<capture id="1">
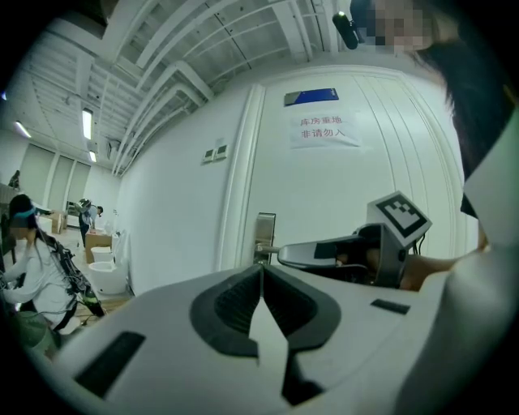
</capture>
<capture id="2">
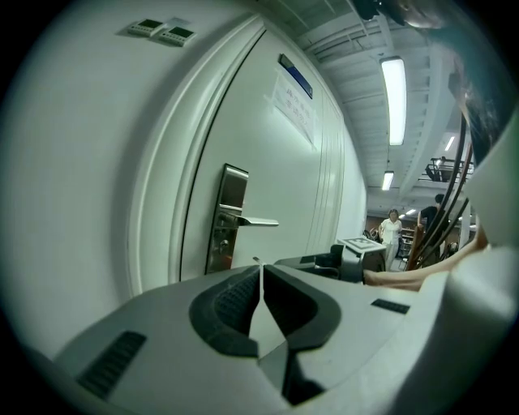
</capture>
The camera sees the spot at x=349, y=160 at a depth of 109.2 cm.
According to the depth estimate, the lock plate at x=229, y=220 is 29.3 cm from the camera.
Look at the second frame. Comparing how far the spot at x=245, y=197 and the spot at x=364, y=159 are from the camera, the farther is the spot at x=364, y=159.
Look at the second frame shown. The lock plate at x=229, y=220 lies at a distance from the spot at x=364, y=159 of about 301.8 cm.
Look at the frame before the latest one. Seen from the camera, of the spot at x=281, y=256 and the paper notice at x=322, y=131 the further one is the paper notice at x=322, y=131.
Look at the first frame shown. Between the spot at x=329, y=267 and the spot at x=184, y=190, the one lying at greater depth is the spot at x=184, y=190.
